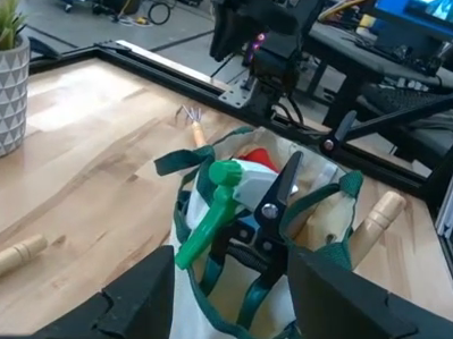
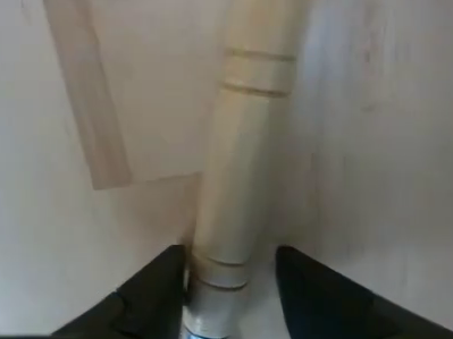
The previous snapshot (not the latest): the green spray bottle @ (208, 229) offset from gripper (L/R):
0.005 m left
